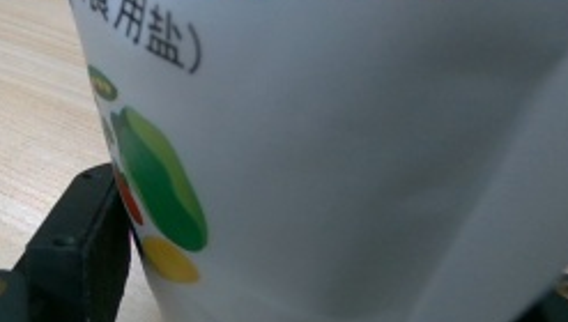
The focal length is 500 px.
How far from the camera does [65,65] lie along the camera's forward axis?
0.627 ft

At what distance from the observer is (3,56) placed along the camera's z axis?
0.19 m

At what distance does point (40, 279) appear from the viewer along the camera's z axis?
0.222 feet

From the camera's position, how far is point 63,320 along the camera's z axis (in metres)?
0.07

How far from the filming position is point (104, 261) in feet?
0.25

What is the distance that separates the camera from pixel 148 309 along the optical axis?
125 mm

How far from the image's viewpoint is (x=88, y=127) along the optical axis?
168mm

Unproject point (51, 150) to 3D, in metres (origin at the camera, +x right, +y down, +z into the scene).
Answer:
(-0.078, -0.004, 0.159)

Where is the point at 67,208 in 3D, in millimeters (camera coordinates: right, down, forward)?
(-35, 8, 78)

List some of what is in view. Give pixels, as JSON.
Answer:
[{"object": "bag", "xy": [362, 123]}]

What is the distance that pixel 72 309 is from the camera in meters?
0.07
